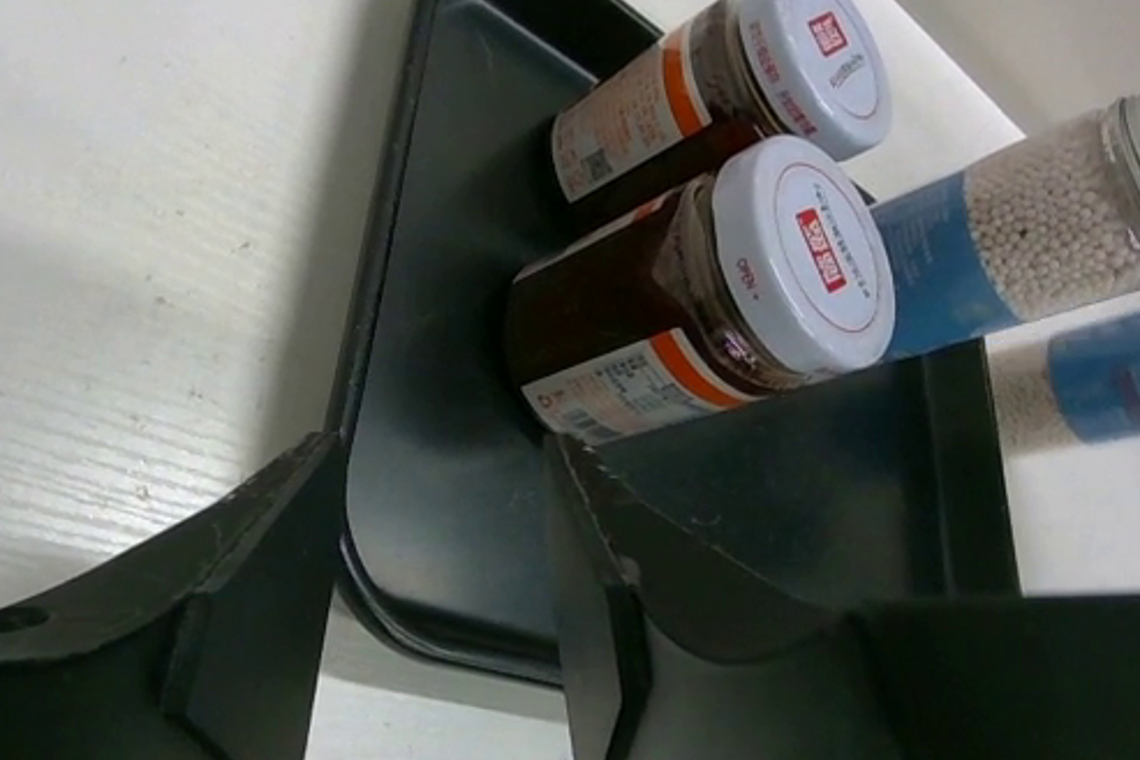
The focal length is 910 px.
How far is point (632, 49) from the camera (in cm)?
33.7
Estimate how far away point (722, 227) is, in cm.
20.8
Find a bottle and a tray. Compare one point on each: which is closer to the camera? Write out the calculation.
Bottle: at (741, 287), depth ≈ 20.6 cm
Tray: at (852, 488), depth ≈ 37.7 cm
Compare the depths: 20.6 < 37.7
Closer: bottle
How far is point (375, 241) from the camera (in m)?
0.228
